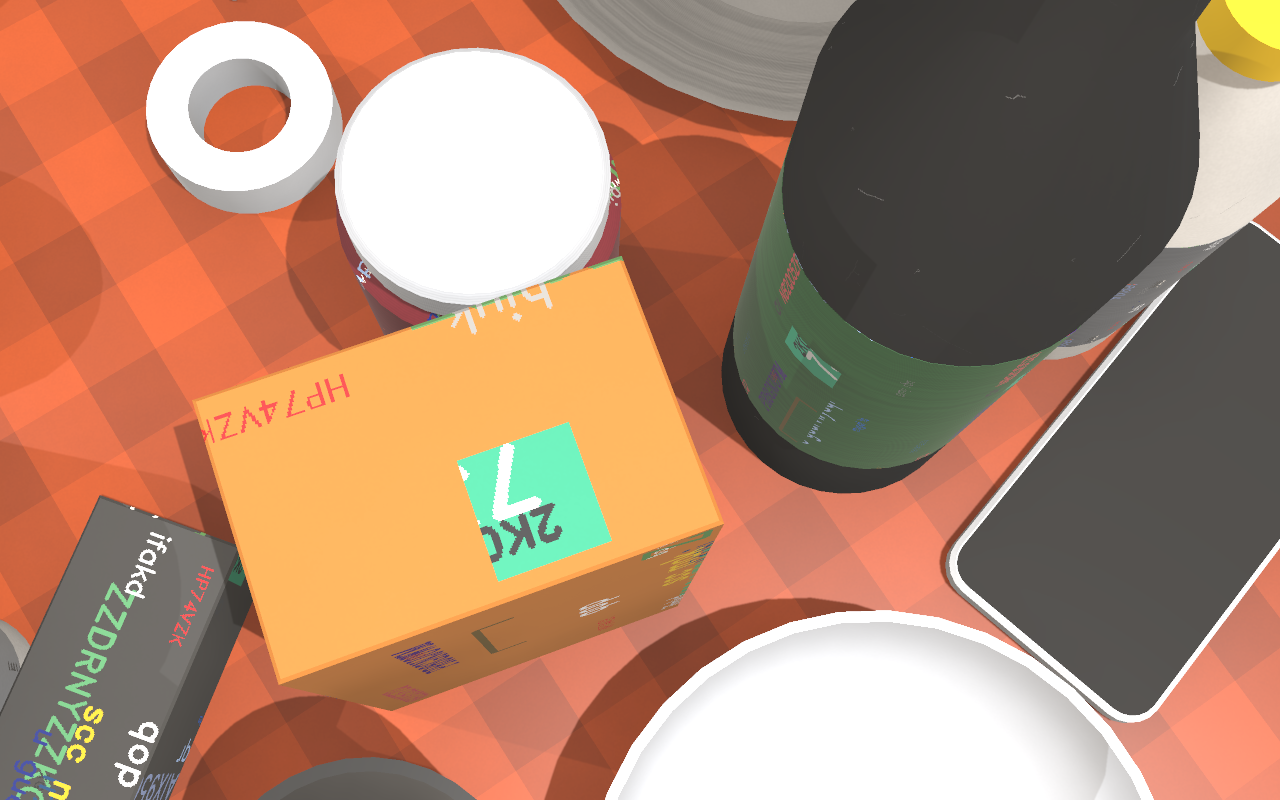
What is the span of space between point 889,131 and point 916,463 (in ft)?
0.601

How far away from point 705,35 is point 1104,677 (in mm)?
237

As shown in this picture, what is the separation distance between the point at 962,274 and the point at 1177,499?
0.217 metres

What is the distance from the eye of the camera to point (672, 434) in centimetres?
28.6

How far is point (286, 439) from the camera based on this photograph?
283mm

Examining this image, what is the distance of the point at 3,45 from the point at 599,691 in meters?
0.287

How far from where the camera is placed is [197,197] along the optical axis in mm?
462

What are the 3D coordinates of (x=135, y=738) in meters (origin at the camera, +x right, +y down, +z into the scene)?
(-0.136, 0.091, 0.389)

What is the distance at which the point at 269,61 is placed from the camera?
0.456 m

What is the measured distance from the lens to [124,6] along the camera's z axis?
48.0cm

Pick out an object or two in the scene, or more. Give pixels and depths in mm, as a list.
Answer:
- box (462, 492): 282 mm

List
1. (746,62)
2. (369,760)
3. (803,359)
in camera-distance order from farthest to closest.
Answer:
(746,62) → (803,359) → (369,760)

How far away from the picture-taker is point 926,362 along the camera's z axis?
30.2 cm

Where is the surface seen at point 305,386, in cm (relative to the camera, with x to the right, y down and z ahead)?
(-6.6, -0.3, 28.6)

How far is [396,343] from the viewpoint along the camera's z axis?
0.289 metres

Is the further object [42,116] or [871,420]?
[42,116]

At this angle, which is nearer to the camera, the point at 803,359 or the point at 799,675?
the point at 803,359

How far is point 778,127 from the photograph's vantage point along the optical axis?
1.564ft
